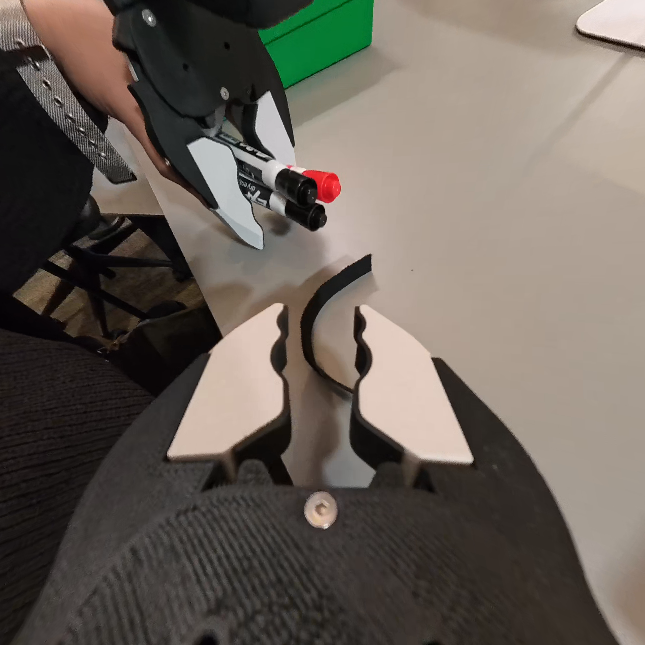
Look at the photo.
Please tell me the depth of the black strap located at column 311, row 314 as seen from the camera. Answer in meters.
0.200 meters from the camera.
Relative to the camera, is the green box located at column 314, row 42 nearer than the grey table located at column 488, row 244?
No.
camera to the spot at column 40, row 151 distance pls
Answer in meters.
It's about 0.189 meters away.
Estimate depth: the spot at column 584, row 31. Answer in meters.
Estimated at 0.279 meters.
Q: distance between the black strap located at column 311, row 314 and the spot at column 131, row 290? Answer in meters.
About 1.369 meters, straight-line.
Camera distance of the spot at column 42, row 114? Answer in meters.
That's 0.177 meters.
